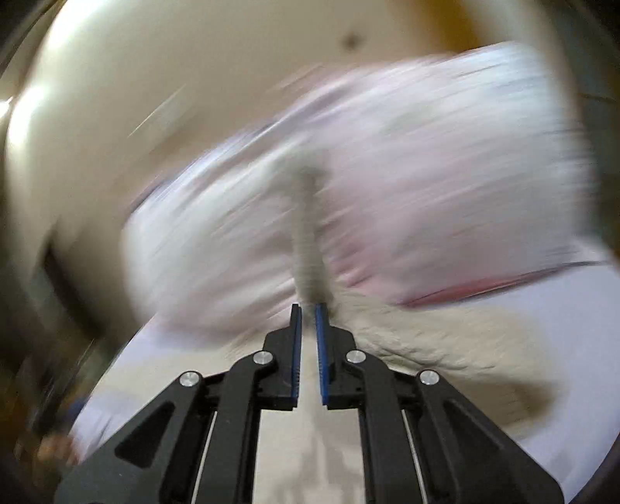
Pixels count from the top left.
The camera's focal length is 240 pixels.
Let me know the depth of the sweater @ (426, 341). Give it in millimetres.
199 millimetres

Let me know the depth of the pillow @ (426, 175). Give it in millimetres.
220 millimetres

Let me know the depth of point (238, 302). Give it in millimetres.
333 millimetres

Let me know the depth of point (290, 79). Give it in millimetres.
320 millimetres

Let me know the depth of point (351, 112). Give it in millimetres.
253 millimetres

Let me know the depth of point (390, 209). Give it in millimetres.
256 millimetres

